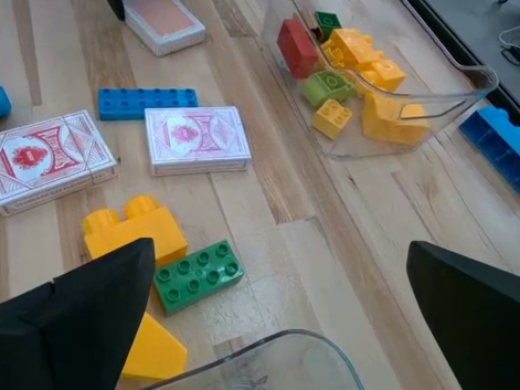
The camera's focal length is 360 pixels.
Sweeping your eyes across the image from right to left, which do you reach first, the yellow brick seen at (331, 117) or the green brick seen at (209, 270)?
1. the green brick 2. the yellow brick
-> 2
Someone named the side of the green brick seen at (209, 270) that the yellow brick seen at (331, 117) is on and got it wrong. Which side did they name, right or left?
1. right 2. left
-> 2
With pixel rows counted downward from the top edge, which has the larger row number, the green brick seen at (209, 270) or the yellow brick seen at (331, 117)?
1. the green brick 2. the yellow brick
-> 1
